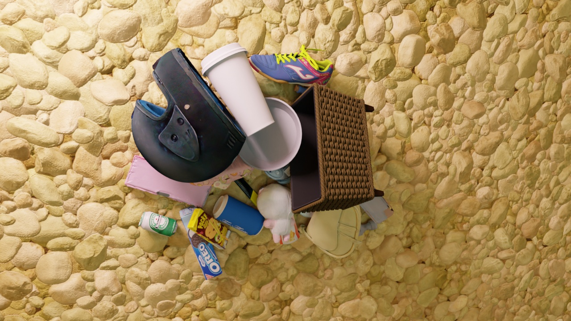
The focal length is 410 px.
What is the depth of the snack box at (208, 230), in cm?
118.7
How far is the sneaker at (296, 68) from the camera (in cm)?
114.3
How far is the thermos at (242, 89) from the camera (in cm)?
106.4
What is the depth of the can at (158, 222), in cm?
118.0
